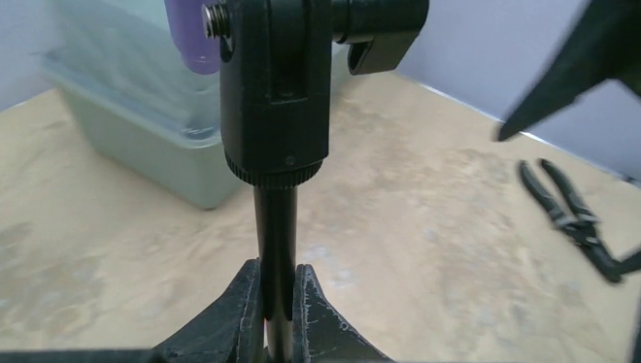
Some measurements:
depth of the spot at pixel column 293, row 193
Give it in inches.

4.0in

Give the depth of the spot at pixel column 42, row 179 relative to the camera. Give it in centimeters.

43.3cm

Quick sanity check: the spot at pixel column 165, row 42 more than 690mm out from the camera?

no

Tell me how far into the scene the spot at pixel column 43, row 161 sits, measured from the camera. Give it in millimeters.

451mm

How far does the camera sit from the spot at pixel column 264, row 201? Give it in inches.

4.0in

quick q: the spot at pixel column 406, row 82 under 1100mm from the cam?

yes

